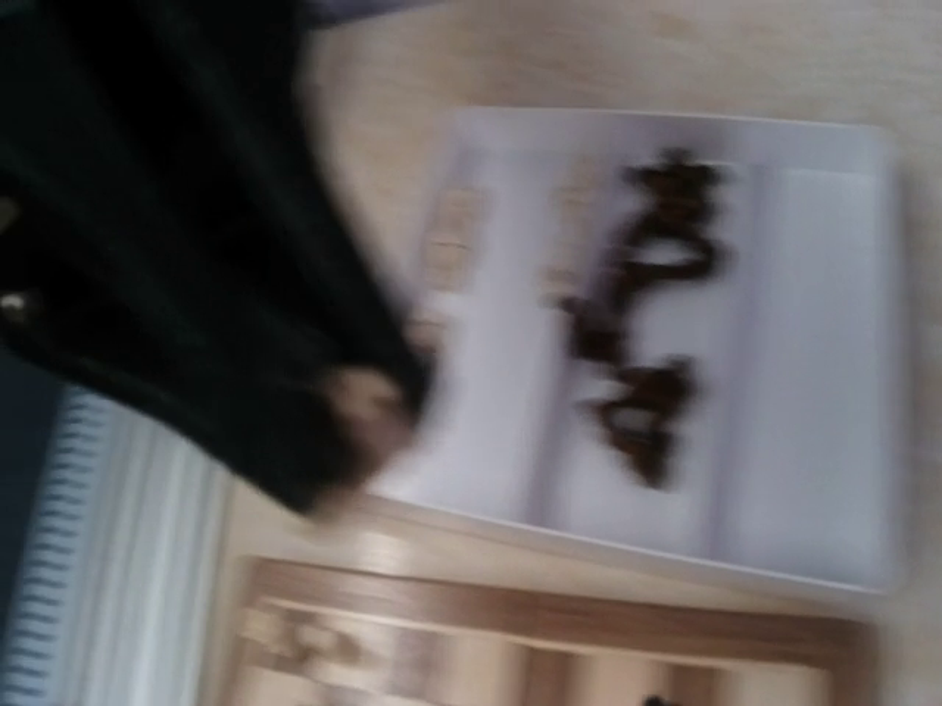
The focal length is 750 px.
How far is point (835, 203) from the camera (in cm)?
41.0
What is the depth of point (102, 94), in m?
0.084
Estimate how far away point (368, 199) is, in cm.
50.8
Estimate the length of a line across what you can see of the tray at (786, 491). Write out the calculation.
Physical span ≈ 27.4 cm
Edge pixels: (416, 297), (904, 365)
Apparent span = √((904 − 416)² + (365 − 297)²) = 493 px
